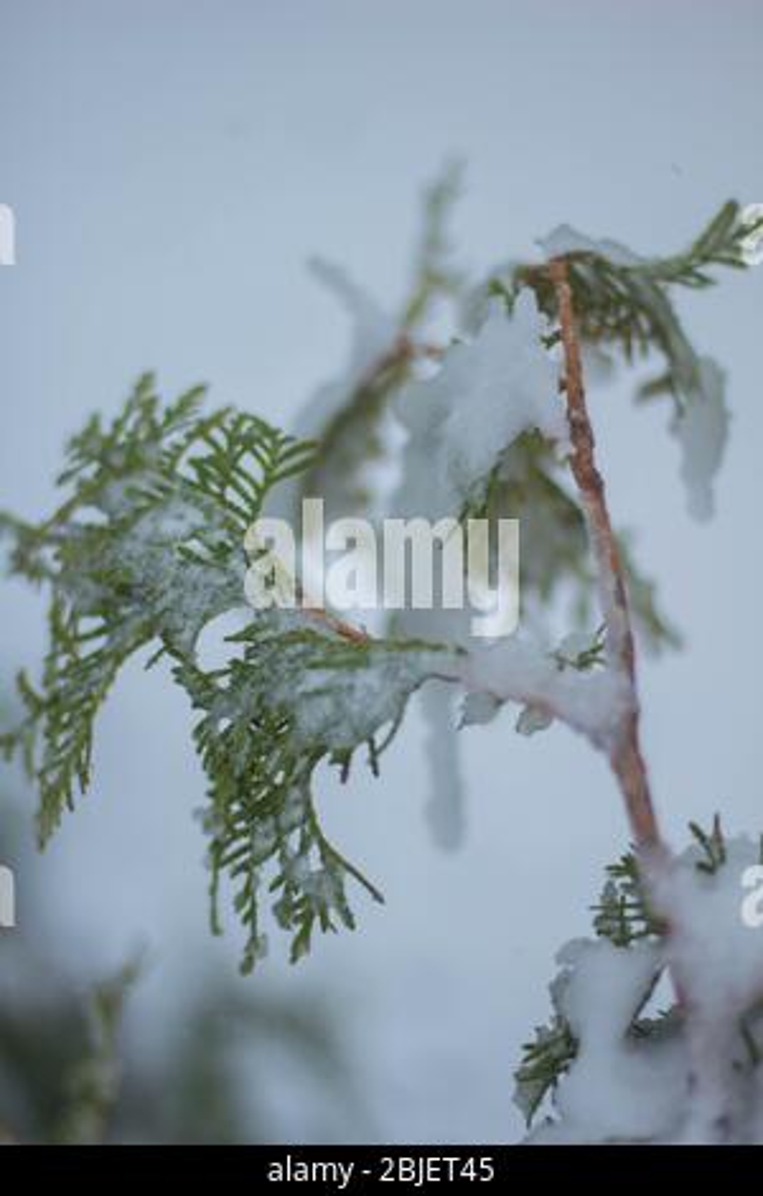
Between the clump of snow located at (479, 408) and the thin woody stem located at (606, 568), the distance is 4.6 cm.
In this image, the depth of the flat green frond located at (283, 757) is roughly 33.5 cm.
Seen from the camera, the thin woody stem located at (606, 568) lies at a depth of 33.2 cm.
